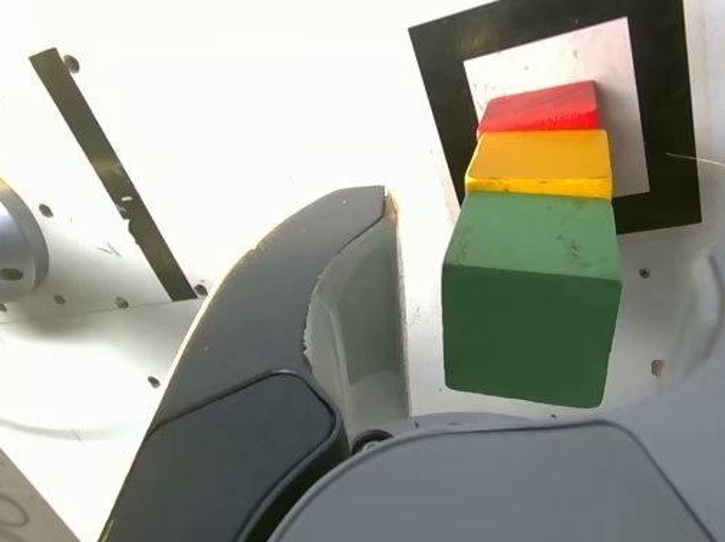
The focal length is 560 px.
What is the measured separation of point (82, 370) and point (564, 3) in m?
0.39

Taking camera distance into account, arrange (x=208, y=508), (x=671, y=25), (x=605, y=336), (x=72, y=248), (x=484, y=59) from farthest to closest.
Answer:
(x=72, y=248)
(x=484, y=59)
(x=671, y=25)
(x=605, y=336)
(x=208, y=508)

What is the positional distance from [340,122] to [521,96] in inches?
3.16

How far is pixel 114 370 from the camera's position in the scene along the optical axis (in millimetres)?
406

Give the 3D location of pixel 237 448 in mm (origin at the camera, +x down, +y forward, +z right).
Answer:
(21, 67, -15)

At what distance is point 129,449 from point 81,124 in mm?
275

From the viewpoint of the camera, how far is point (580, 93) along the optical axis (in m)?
0.20

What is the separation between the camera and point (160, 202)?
0.31 metres

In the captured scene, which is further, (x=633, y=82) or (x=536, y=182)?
(x=633, y=82)

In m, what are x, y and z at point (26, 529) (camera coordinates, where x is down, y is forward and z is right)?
(1.056, 2.399, -1.369)

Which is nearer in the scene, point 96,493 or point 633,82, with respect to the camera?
point 633,82

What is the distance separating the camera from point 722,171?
8.21 inches

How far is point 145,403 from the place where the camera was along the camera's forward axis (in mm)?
417

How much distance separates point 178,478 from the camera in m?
0.07

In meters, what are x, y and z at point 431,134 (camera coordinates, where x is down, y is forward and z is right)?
(-0.059, 0.238, 0.030)

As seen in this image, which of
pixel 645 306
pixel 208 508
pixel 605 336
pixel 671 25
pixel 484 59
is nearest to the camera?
pixel 208 508

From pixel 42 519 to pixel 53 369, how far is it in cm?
232.3

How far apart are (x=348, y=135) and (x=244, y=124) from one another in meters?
0.05

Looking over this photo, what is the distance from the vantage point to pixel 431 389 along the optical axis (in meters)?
0.32

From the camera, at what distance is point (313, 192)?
273 millimetres

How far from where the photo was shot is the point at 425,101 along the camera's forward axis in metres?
0.23

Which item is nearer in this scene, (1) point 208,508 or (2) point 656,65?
(1) point 208,508
